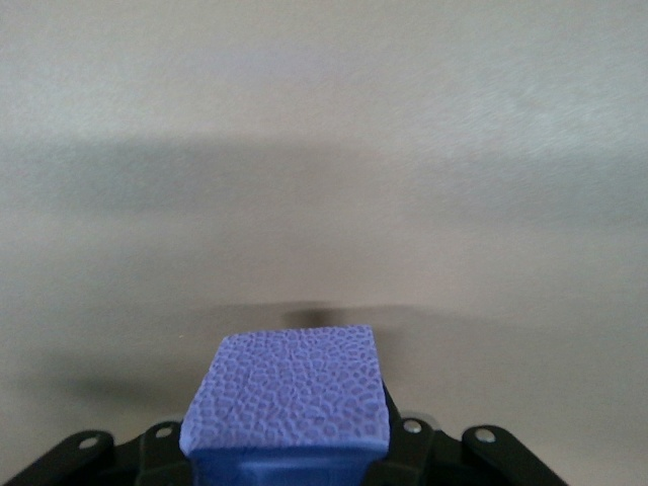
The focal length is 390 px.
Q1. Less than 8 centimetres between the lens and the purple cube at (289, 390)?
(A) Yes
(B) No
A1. (B)

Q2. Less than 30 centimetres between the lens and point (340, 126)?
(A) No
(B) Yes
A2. (B)

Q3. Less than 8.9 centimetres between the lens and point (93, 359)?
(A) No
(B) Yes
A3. (A)

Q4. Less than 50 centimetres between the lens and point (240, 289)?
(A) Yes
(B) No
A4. (A)

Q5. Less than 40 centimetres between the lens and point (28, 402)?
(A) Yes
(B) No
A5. (A)

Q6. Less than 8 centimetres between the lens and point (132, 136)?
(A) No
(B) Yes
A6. (A)

